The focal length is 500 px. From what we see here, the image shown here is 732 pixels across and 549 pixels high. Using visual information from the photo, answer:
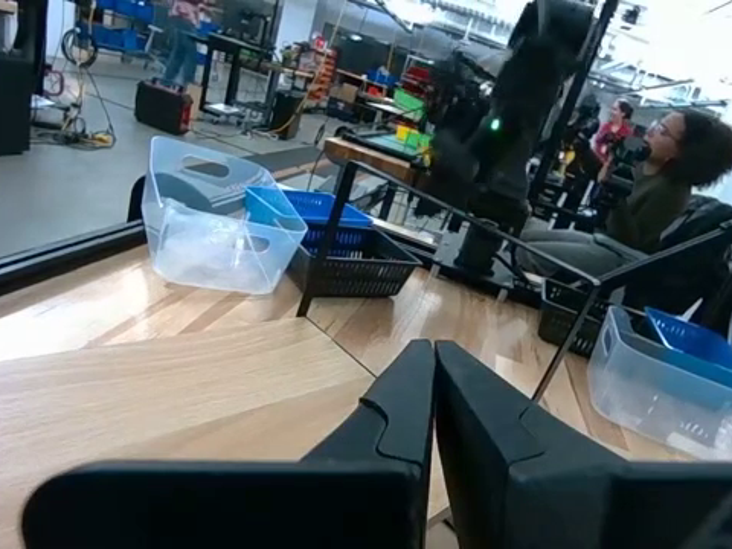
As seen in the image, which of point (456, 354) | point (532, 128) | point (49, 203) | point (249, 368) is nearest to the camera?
point (456, 354)

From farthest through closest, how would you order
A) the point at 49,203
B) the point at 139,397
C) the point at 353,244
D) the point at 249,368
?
the point at 49,203 > the point at 353,244 > the point at 249,368 > the point at 139,397

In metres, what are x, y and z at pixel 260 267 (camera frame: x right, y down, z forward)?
(-0.109, -0.007, 0.519)

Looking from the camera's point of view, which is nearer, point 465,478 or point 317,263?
point 465,478

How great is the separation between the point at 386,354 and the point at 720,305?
1.727 ft

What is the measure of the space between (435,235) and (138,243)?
51.1 centimetres

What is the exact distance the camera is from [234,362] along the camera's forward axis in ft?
1.124

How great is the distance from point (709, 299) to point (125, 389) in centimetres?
76.2

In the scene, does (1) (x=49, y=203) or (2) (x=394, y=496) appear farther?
(1) (x=49, y=203)

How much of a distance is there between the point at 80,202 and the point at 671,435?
10.494 feet

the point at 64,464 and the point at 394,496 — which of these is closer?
the point at 394,496

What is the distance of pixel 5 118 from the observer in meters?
3.175

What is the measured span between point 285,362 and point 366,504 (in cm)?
33.3

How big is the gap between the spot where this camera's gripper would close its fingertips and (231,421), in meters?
0.215

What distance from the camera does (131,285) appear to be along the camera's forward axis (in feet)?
1.548

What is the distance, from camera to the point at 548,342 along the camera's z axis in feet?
2.090

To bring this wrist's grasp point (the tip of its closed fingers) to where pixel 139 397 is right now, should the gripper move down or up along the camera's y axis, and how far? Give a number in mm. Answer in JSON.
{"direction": "down", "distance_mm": 50}

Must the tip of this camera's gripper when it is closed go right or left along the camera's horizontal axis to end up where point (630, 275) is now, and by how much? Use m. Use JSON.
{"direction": "right", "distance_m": 0.363}

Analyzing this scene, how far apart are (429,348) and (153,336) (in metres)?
0.365

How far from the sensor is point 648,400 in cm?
47.7

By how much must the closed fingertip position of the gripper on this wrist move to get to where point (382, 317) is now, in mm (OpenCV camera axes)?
(2, 29, 454)

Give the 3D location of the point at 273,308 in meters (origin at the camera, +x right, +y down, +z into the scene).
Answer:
(-0.094, 0.035, 0.513)

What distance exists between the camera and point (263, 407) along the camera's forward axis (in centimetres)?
30.9

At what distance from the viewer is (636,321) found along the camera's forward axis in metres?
0.630

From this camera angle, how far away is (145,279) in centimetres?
49.1

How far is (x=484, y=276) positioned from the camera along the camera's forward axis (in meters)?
0.746

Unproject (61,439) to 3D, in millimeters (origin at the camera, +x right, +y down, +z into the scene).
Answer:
(-148, 81, 247)
